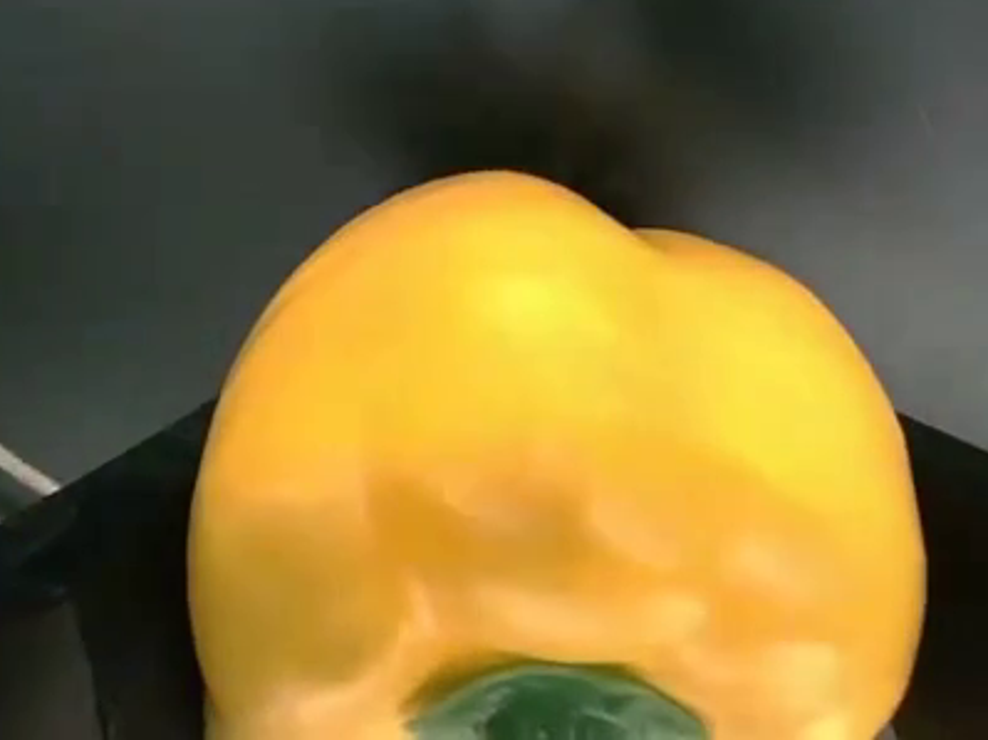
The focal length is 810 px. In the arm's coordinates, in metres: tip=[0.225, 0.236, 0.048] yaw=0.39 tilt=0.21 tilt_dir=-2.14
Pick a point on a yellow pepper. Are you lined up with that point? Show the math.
Yellow pepper: at (558, 516)
Spot straight below the gripper: (577, 258)
Error right in the picture ≈ 0.003 m
Error up in the picture ≈ 0.021 m, ignoring height (the point only appears below the landing spot because of the viewpoint)
Picture right, in the arm's axes = (cos(yaw), sin(yaw)) = (cos(0.39), sin(0.39)) = (0.925, 0.380)
Picture up, in the arm's axes = (-sin(yaw), cos(yaw)) = (-0.380, 0.925)
Move = error right · picture right + error up · picture up = 0.003 · (0.925, 0.380) + 0.021 · (-0.380, 0.925) = (-0.005, 0.021) m
Target = tip + move = (0.225, 0.236) + (-0.005, 0.021) = (0.220, 0.257) m
Length of the move = √((-0.005)² + 0.021²) = 0.022 m
Lined up (within 0.02 m)? 0.022 ≥ 0.02, so no
